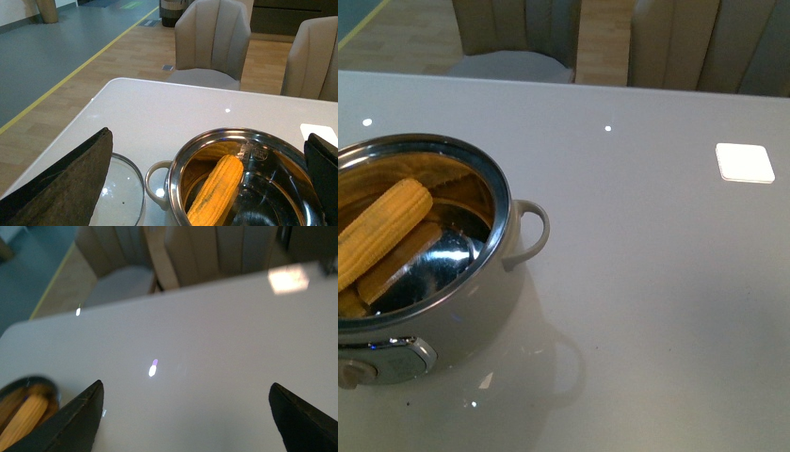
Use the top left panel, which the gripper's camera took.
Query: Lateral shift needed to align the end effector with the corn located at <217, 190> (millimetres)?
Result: right: 41
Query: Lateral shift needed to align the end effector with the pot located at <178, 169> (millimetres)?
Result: left: 21
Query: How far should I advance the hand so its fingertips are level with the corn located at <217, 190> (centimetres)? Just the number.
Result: 16.1
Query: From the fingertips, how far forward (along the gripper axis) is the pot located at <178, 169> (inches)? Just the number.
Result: 6.6
